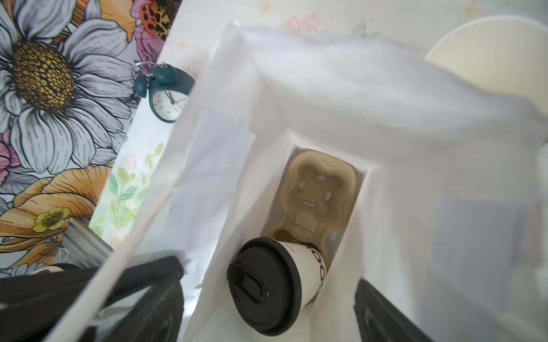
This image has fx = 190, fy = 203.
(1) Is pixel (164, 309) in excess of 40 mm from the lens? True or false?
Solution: true
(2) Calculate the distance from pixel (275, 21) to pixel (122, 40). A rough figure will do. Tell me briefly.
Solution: 323 mm or so.
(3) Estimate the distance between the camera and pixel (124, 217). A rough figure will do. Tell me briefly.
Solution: I'd estimate 417 mm.
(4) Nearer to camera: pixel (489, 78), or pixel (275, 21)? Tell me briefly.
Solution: Pretty sure it's pixel (489, 78).
